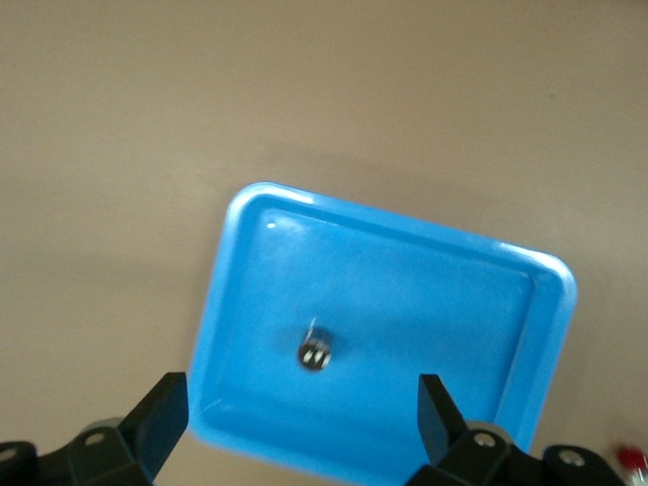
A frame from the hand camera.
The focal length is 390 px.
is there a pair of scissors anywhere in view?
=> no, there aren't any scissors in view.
How big is the sideways gap from the hand to the tray at pixel x=425, y=294, and which way (millimetres)? Number only. Positive means right.
=> 108
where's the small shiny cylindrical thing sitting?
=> it's inside the blue tray.
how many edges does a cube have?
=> twelve edges
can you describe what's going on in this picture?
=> a shallow blue rectangular tray sits at an angle on a plain beige surface, with a small shiny, dark-ended cylindrical thing inside it. two black gripper fingers reach in from the bottom edge, and something with a red top is partly visible in the bottom right corner.
